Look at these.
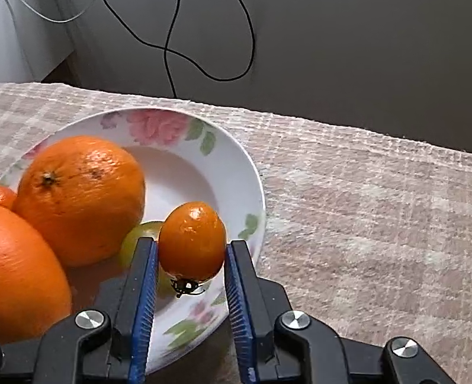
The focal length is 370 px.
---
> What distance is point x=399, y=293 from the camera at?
17.4 cm
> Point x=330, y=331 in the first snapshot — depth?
8.1 cm
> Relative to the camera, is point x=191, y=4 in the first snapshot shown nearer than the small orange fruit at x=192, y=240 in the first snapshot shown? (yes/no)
no
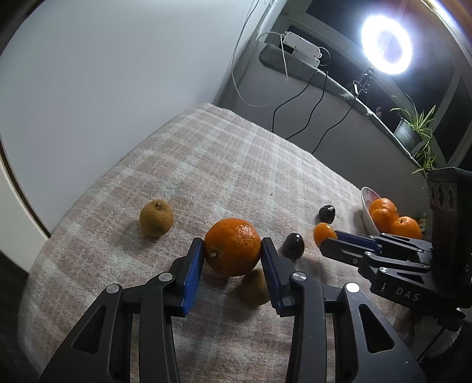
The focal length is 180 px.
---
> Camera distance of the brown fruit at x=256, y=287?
10.9 cm
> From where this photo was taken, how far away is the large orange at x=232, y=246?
10.4 cm
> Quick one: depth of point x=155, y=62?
14.2 cm
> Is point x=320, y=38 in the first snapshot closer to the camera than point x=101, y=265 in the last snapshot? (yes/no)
no
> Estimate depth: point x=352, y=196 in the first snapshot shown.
21.5 cm
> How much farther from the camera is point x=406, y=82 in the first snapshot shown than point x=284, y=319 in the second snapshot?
37.2 cm
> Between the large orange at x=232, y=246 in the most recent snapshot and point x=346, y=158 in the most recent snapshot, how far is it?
68.3 cm
